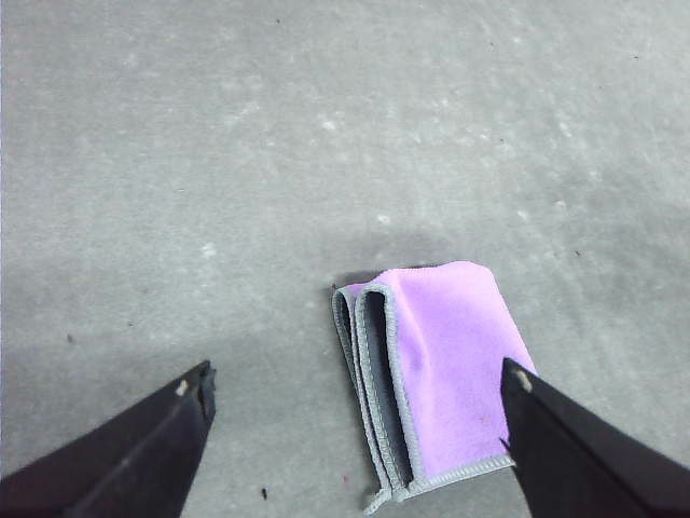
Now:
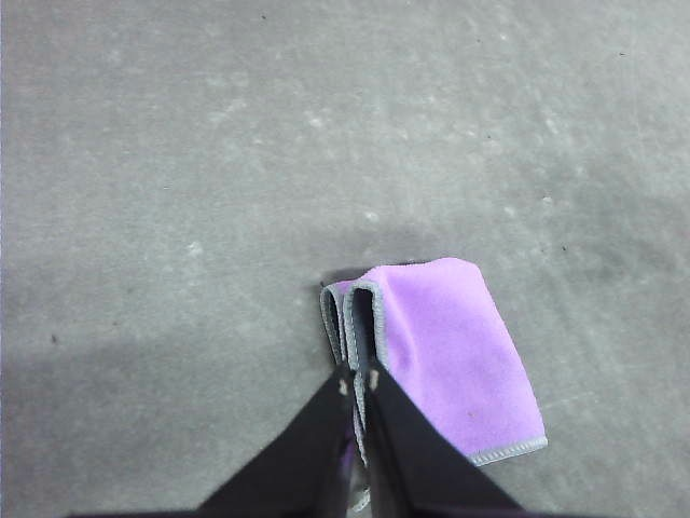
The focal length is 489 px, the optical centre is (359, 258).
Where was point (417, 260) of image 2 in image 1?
[429, 263]
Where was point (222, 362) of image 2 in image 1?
[235, 363]
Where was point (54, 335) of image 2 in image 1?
[70, 334]
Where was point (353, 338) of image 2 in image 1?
[364, 340]
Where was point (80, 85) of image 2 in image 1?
[97, 88]
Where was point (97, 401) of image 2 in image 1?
[112, 401]
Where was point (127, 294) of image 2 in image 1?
[142, 294]
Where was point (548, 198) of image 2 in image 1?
[561, 201]
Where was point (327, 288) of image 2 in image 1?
[339, 291]
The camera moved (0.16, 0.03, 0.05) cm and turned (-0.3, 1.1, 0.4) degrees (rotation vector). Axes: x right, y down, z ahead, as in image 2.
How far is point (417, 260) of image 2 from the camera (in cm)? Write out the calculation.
Same point in image 1: (429, 263)
Lens distortion: small
Without the rotation = (429, 263) rotated by (0.3, -1.1, -0.4) degrees = (419, 260)
Disparity in x = 419 - 417 = 2 px, too small to triangulate
Depth ≈ 35.2 cm
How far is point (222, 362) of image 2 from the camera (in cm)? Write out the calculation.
Same point in image 1: (235, 363)
Lens distortion: small
Without the rotation = (235, 363) rotated by (0.3, -1.1, -0.4) degrees = (226, 362)
Disparity in x = 226 - 222 = 4 px, too small to triangulate
Depth ≈ 27.1 cm
